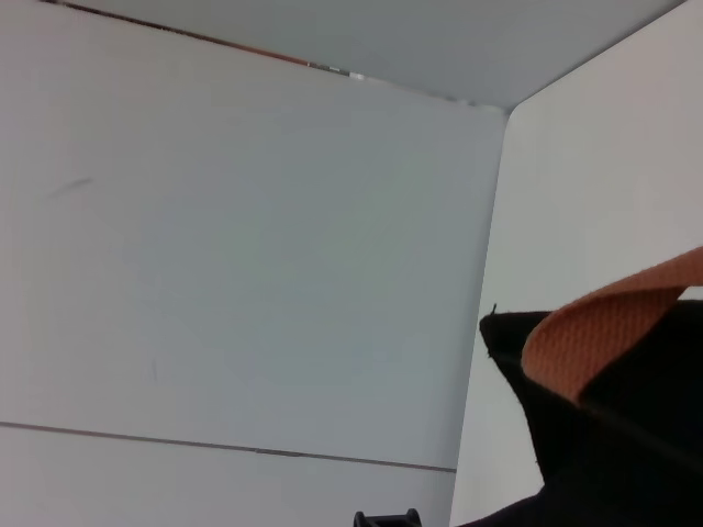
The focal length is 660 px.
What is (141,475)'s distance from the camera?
67.1cm

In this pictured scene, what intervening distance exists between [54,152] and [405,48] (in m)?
0.354

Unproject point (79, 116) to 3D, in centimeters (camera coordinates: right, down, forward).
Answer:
(-27.3, -14.5, 65.6)

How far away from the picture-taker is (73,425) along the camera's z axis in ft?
2.151

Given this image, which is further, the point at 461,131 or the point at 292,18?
the point at 461,131

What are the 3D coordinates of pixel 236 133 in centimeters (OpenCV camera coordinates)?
(-12.7, -13.7, 69.4)

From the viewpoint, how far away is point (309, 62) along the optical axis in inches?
27.95

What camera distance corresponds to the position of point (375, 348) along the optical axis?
28.65 inches

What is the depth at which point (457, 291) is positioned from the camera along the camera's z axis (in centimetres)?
74.8

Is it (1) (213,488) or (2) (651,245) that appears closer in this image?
(2) (651,245)

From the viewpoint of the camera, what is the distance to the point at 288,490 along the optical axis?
0.707m

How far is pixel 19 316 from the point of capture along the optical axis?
2.110 ft

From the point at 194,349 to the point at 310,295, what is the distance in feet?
0.429

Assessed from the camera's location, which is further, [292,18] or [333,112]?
[333,112]

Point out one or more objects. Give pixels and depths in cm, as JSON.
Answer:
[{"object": "grey wall", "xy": [253, 275], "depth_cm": 69.7}]

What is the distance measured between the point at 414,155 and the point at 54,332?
1.354 feet

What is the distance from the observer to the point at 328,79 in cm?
71.9

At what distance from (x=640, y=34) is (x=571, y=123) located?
0.328ft
